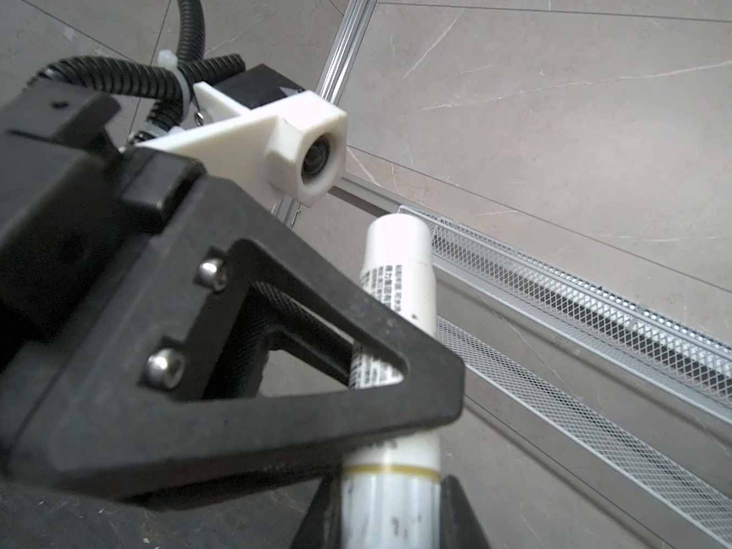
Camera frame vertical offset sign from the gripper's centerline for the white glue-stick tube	Up.
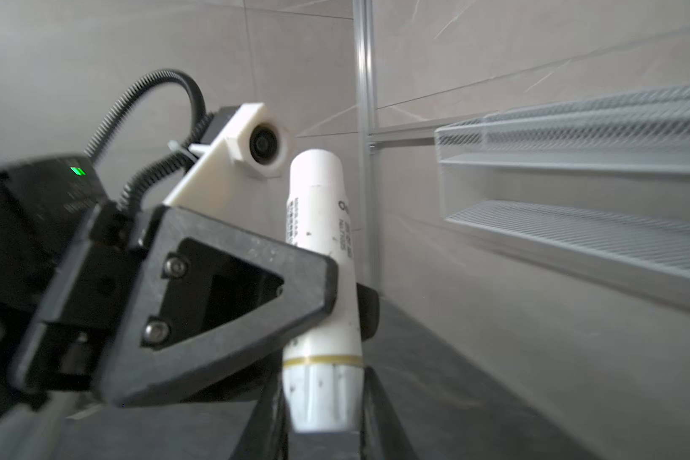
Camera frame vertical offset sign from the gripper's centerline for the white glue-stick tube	Up.
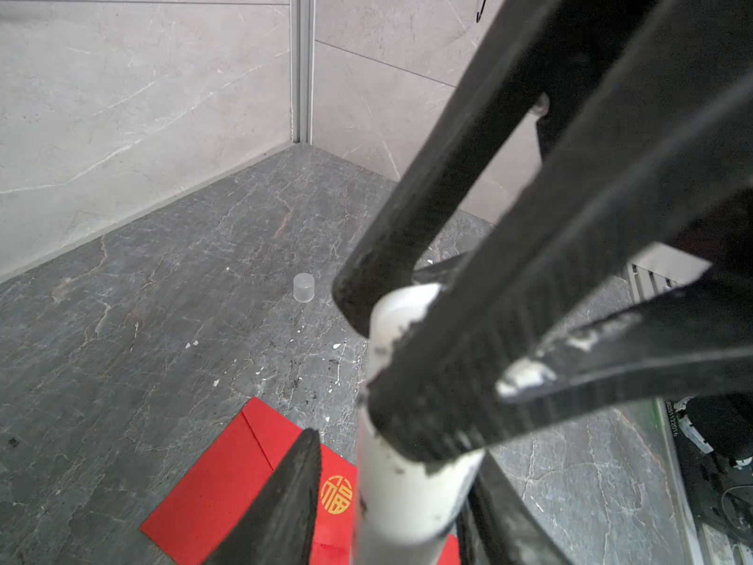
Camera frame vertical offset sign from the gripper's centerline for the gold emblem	Down.
